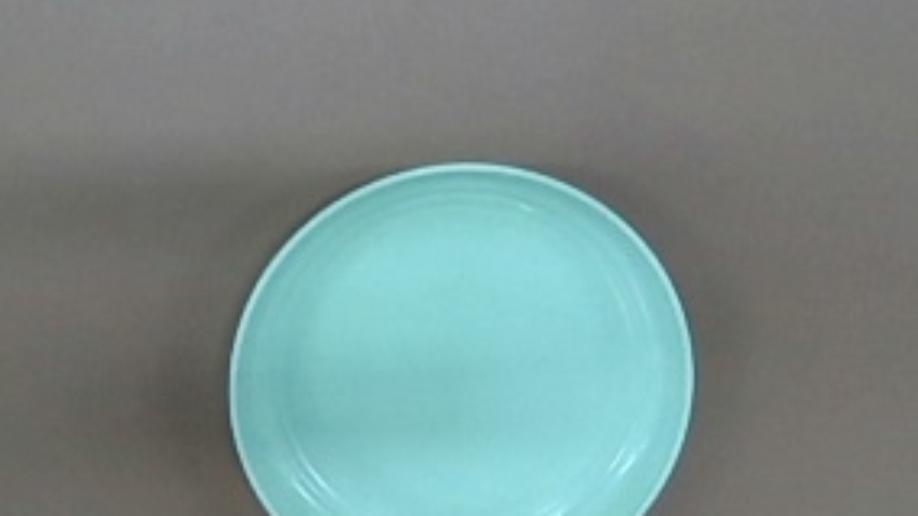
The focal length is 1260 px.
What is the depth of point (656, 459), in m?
0.547
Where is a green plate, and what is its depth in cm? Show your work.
Position in the image: (465, 345)
Opposite edges: (231, 384), (692, 384)
Apparent span = 692 − 231 = 461 px
True span ≈ 19.6 cm
Distance = focal length × true span / apparent span = 1260 × 19.6 / 461 = 53.6 cm
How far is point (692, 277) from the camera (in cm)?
55.5
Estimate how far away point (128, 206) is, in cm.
53.6
